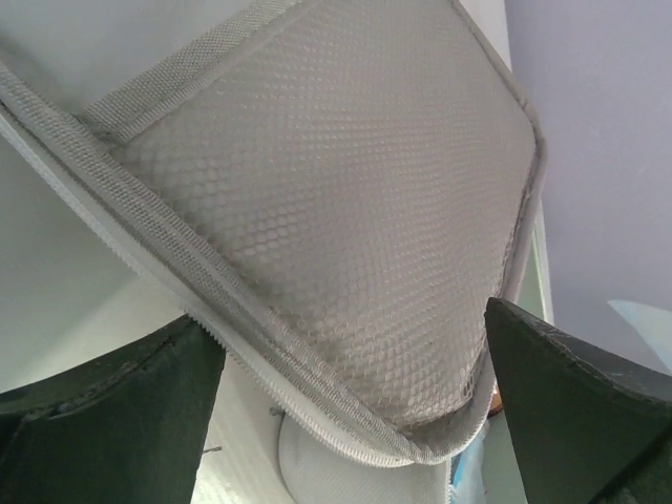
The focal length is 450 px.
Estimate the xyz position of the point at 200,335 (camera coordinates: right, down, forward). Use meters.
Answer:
(-0.037, 0.023, 0.125)

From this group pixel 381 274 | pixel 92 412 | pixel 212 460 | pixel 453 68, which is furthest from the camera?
pixel 453 68

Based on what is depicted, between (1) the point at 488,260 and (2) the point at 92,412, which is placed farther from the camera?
(1) the point at 488,260

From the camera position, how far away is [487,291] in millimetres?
209

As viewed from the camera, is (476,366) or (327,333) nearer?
(327,333)

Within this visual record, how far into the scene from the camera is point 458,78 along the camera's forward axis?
0.822 ft

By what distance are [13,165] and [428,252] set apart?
0.467ft

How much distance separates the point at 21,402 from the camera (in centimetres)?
7.1

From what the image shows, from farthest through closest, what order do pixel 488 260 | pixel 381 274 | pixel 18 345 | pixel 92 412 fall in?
pixel 488 260 → pixel 381 274 → pixel 18 345 → pixel 92 412

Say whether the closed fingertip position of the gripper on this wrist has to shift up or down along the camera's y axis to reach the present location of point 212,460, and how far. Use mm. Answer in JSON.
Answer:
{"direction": "down", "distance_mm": 68}

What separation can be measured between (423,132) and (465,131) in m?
0.04

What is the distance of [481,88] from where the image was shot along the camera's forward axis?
0.868 feet

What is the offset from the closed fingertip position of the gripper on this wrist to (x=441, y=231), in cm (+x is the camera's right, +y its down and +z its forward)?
(4.0, -2.8, 4.9)

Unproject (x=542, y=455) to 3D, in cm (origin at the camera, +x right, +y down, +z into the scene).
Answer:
(4.8, 4.7, 10.1)

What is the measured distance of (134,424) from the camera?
90mm

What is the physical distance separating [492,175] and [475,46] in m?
0.09

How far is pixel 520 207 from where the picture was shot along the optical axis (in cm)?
25.6

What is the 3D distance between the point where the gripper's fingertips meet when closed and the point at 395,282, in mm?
26

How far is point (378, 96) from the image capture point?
0.20 metres

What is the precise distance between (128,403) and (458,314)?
13.4 centimetres

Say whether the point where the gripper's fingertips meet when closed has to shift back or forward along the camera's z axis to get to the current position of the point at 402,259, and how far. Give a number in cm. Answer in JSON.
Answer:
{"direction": "forward", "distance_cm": 2.6}

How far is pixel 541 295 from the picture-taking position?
405 mm

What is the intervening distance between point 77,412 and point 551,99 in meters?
0.75

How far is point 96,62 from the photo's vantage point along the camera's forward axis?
0.14 meters

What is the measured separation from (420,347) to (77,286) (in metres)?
0.12

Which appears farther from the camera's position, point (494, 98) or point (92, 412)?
point (494, 98)

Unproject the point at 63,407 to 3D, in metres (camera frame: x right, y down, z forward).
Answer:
(-0.041, 0.023, 0.069)
